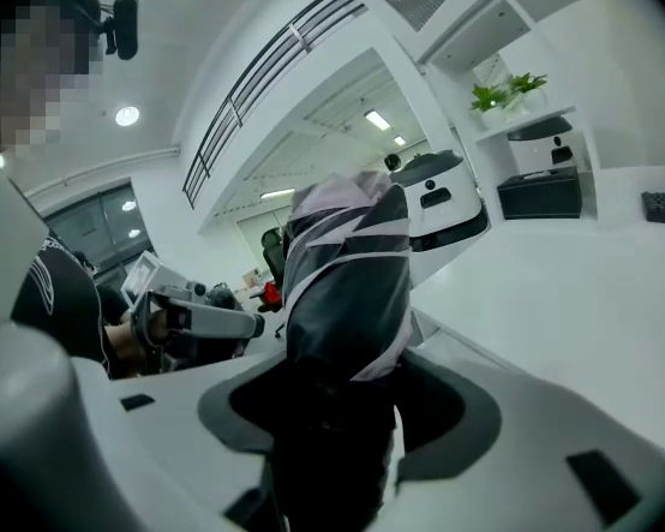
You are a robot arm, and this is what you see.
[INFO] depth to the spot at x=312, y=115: 2.3 m
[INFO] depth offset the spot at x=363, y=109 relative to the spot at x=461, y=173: 1.8 m
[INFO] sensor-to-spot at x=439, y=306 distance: 0.3 m
